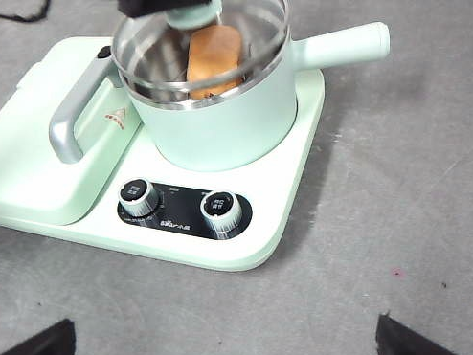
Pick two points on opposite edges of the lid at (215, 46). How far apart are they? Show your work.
True size: about 14.7 cm
Edge pixels: (118, 67), (287, 32)
Size in pixels = sqrt((287 - 118)^2 + (67 - 32)^2) = 173 px
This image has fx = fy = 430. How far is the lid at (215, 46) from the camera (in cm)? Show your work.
Distance from the camera = focal length * true size / size in pixels = 430 * 14.7 / 173 = 36.5 cm
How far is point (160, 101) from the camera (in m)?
0.355
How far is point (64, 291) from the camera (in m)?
0.443
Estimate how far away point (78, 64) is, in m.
0.515
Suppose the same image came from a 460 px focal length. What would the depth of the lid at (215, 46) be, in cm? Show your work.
Distance from the camera = focal length * true size / size in pixels = 460 * 14.7 / 173 = 39.1 cm
